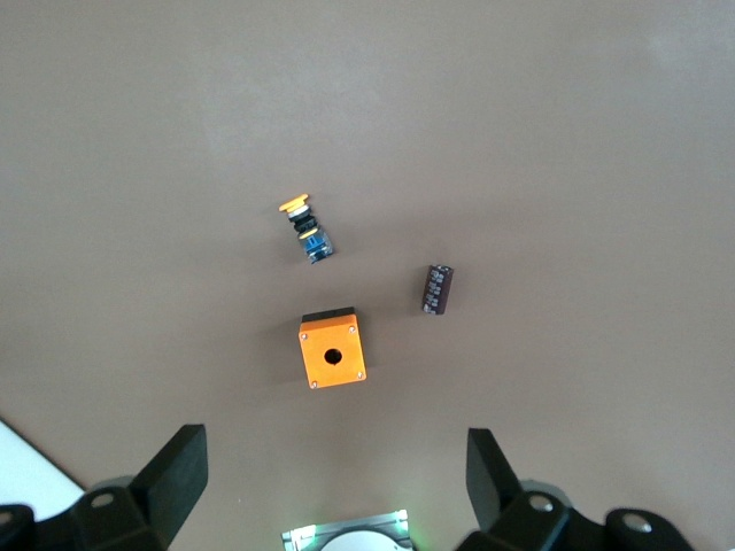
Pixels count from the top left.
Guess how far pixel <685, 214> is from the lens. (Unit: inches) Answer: 23.7in.
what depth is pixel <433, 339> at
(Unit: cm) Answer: 62.2cm.
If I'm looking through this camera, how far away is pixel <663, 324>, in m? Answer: 0.645m.
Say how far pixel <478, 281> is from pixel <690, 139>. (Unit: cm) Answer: 33.1cm.
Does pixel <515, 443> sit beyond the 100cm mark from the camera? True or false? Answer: False.
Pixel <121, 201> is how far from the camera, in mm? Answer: 538mm.
